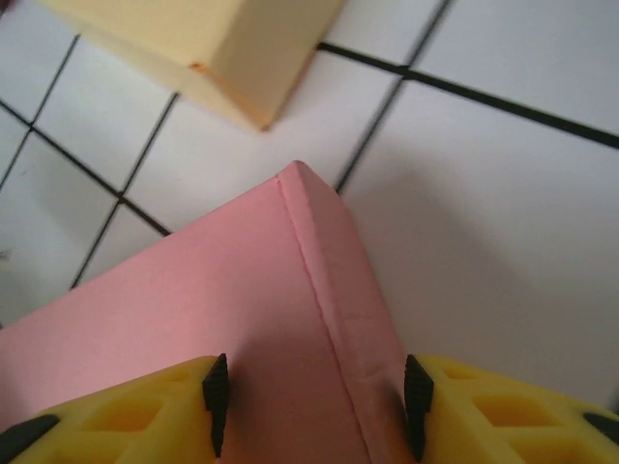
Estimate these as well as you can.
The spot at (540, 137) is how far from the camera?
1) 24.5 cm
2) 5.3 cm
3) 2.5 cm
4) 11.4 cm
4) 11.4 cm

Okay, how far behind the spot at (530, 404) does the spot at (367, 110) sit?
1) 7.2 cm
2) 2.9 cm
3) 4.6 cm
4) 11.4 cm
1) 7.2 cm

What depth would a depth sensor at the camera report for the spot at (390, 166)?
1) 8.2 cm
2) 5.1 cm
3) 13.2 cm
3) 13.2 cm

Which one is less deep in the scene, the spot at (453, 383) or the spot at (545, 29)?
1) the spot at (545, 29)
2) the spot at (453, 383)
2) the spot at (453, 383)

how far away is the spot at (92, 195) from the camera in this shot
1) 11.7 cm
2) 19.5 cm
2) 19.5 cm

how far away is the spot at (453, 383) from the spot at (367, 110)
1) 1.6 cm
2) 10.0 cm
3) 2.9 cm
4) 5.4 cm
2) 10.0 cm

